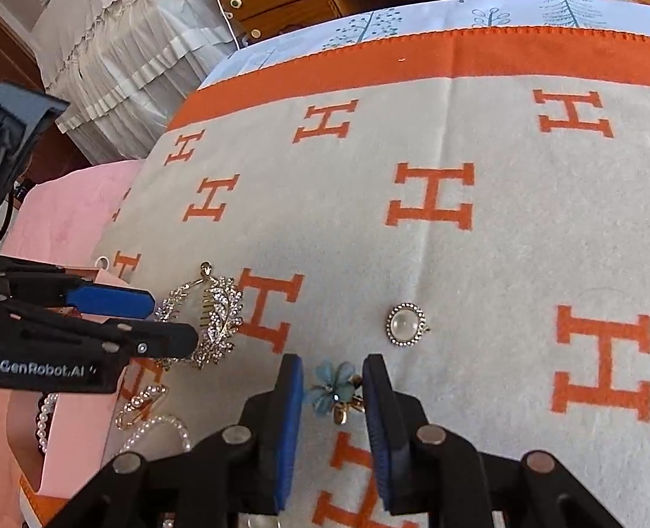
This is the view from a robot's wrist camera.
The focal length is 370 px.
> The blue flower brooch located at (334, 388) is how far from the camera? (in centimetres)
12.7cm, roughly.
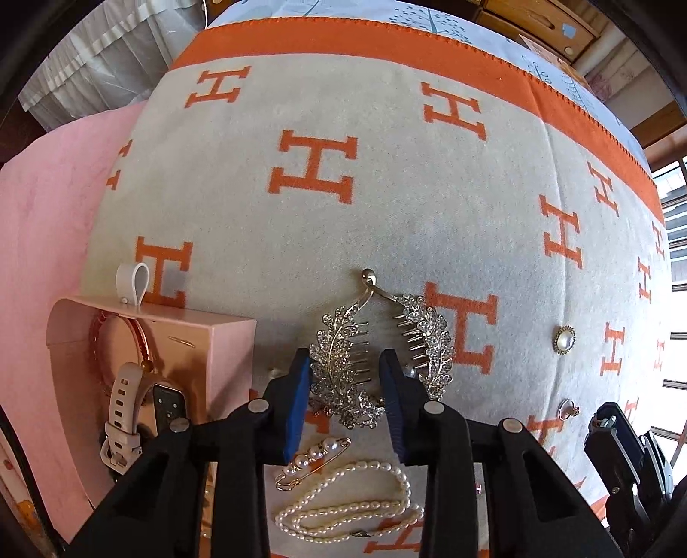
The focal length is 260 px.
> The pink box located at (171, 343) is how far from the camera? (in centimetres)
12.4cm, roughly.
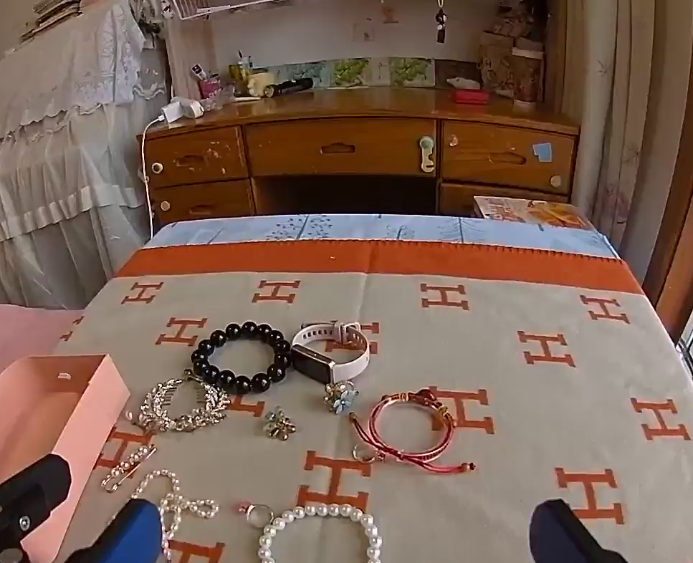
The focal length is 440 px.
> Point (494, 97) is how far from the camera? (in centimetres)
117.3cm, roughly.
